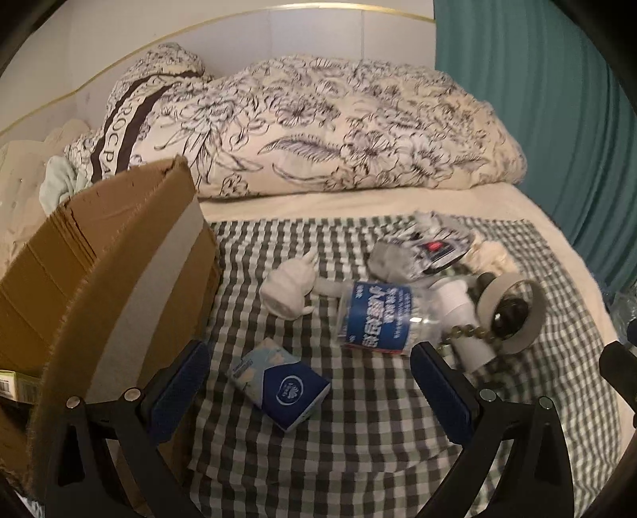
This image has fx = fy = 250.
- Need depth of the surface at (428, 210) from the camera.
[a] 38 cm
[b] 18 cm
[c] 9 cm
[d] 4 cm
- a
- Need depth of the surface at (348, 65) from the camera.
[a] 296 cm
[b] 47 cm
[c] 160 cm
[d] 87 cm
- b
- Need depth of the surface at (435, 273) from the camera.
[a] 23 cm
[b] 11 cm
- a
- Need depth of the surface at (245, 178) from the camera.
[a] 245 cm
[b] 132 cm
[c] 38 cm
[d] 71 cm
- c
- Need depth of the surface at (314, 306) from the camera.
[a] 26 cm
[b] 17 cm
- a
